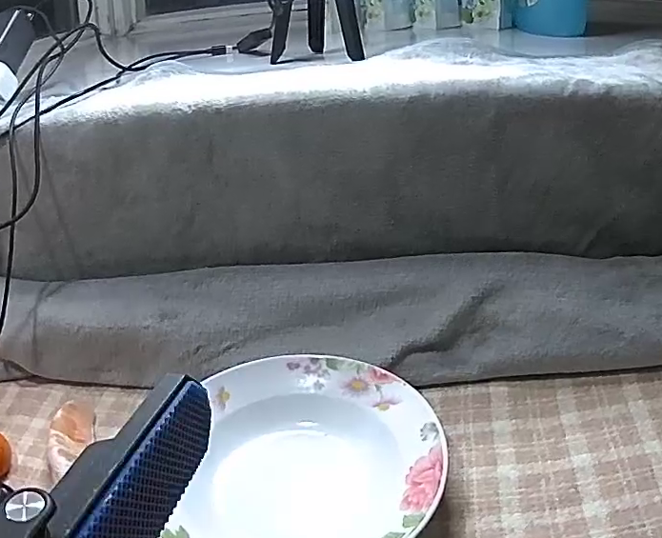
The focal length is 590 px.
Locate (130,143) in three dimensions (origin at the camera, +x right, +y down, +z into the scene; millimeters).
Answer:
(-146, -85, 397)

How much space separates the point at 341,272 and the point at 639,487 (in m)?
0.242

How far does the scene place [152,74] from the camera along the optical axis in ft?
1.429

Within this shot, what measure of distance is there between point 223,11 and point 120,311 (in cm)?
84.7

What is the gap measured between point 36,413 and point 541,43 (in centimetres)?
59.5

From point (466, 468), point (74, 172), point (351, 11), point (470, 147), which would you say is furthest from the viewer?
point (351, 11)

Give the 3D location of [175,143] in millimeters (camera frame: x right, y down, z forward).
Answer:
(-110, -84, 394)

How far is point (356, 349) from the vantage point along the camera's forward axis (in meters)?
0.401

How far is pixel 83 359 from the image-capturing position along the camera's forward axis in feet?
1.396

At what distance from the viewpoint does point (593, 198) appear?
0.381 metres

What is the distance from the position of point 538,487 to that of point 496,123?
0.232 m

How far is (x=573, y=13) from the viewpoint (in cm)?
58.3

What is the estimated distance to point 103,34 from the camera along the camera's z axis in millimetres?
1054

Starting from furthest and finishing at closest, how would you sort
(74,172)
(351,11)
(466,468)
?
1. (351,11)
2. (74,172)
3. (466,468)

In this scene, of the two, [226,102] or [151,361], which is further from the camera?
[151,361]

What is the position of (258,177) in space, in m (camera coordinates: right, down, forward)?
(-0.051, -0.062, 0.401)

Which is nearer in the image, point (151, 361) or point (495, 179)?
point (495, 179)

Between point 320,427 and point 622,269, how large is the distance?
0.237 metres

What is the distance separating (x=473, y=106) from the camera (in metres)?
0.362

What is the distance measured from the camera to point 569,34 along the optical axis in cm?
59.7

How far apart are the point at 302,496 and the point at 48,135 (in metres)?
0.310

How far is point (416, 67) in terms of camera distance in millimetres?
400

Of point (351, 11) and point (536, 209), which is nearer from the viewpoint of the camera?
point (536, 209)
